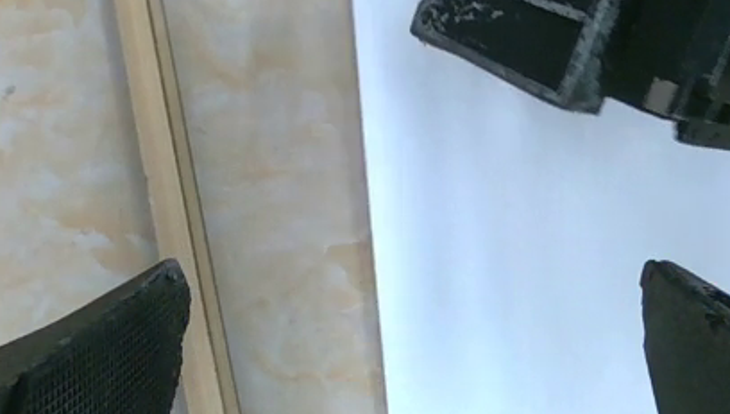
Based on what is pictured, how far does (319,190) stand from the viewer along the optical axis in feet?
1.220

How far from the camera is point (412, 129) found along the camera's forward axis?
38.0 centimetres

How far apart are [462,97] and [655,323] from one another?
0.853 feet

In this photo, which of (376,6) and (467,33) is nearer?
(467,33)

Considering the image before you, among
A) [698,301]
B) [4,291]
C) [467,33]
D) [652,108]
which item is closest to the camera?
[698,301]

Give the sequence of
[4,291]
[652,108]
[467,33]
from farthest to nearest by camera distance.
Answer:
[4,291] → [467,33] → [652,108]

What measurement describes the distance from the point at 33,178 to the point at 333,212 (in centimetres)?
13.8

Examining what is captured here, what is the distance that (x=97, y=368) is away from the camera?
0.356 feet

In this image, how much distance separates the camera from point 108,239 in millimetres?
360

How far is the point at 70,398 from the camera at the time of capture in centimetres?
10.1

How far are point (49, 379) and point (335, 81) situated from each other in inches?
11.73

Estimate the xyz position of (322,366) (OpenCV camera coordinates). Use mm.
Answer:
(-19, 73, 360)

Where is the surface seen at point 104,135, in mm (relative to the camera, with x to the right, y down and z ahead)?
(-121, -34, 367)

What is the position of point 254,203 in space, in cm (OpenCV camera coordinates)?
(-5.1, -0.2, 36.8)

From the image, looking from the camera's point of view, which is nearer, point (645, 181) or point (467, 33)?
point (467, 33)

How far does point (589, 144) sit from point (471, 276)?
9.2 cm

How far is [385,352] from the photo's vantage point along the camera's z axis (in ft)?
1.193

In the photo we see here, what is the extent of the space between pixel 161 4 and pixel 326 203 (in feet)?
0.409

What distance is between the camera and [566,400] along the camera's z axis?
0.367 meters

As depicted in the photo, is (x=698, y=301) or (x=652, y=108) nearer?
(x=698, y=301)

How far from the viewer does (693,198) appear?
0.388 metres

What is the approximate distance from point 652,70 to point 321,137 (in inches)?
7.60

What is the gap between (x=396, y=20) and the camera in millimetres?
387
